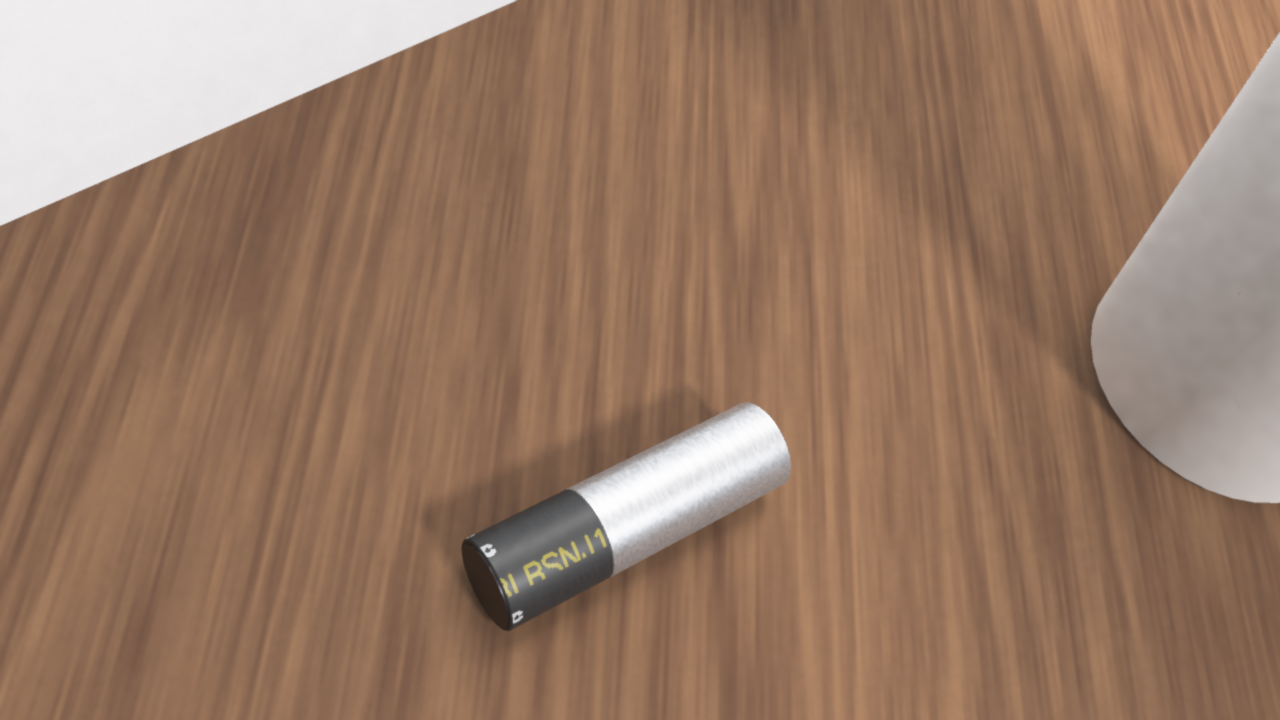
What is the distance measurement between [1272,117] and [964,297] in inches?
2.63

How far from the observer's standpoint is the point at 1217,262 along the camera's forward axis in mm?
195

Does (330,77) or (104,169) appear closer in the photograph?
(104,169)

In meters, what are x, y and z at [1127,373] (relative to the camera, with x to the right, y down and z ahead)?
(0.084, 0.002, 0.222)

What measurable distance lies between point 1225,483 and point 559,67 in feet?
0.462

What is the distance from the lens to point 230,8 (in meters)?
0.203

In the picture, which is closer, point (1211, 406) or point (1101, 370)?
point (1211, 406)

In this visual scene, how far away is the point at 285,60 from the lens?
0.220 metres

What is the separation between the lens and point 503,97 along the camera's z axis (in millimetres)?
239

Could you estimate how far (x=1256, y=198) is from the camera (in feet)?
0.604

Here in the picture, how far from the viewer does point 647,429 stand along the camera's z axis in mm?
208

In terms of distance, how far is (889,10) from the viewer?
27.4cm

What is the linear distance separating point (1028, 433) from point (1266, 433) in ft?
0.122

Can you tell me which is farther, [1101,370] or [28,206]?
[1101,370]

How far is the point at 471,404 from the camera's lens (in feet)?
0.669

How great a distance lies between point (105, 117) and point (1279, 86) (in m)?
0.174

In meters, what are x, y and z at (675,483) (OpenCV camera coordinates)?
(0.005, 0.018, 0.187)
